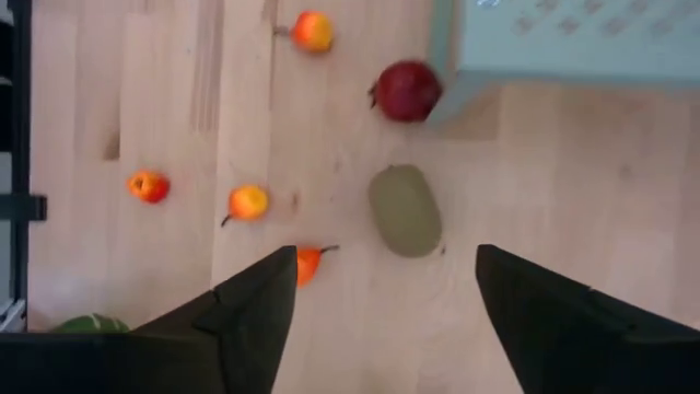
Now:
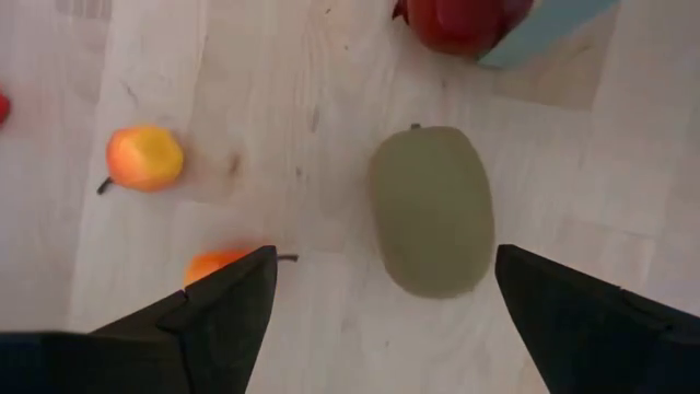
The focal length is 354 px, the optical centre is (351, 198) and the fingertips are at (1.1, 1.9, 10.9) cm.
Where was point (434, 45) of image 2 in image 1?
[396, 119]
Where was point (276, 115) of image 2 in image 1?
[314, 169]
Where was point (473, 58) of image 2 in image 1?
[419, 123]
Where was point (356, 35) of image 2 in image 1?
[353, 118]
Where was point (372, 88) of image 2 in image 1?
[367, 146]
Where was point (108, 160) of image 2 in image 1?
[230, 206]
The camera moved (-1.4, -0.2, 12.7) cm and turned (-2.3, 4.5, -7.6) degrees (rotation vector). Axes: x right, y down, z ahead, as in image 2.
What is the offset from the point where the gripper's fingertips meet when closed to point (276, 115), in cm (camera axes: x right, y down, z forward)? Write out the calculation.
In image 1: (314, 169)
Lens distortion: small
Without the rotation = (314, 169) rotated by (2.3, -4.5, 7.6) degrees = (291, 148)
Disparity in y = 148 − 115 = 33 px
Pixels from centre = 148 − 198 = -50 px
Depth = (focal length × move down − pixels from centre × move ahead) / disparity = (354 × (-0.2) − (-50) × 12.7) / 33 = (-70.8 − (-635)) / 33 = 564.2 / 33 = 17.1 cm
Right of the camera = (x − centre x) × depth / focal length = (276 − 351) × 17.1 / 354 = -3.6 cm
Down from the camera = (y − centre y) × depth / focal length = (115 − 198) × 17.1 / 354 = -4.0 cm
Offset = (right, down, depth) − fingertips = (-3.6, -4.0, 17.1) − (1.1, 1.9, 10.9) = (-4.7, -5.9, 6.2) cm
Between the fingers? no
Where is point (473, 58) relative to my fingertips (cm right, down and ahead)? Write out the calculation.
In image 1: (419, 123)
Lens distortion: small
Without the rotation = (419, 123) rotated by (2.3, -4.5, 7.6) degrees = (401, 117)
Disparity in x = 401 − 473 = -72 px
Pixels from centre = 401 − 351 = 50 px
Depth = (focal length × move right − pixels from centre × move ahead) / disparity = (354 × (-1.4) − 50 × 12.7) / (-72) = (-495.6 − 635) / (-72) = -1130.6 / (-72) = 15.7 cm
Right of the camera = (x − centre x) × depth / focal length = (473 − 351) × 15.7 / 354 = 5.4 cm
Down from the camera = (y − centre y) × depth / focal length = (58 − 198) × 15.7 / 354 = -6.2 cm
Offset = (right, down, depth) − fingertips = (5.4, -6.2, 15.7) − (1.1, 1.9, 10.9) = (4.3, -8.1, 4.8) cm
Between the fingers? no
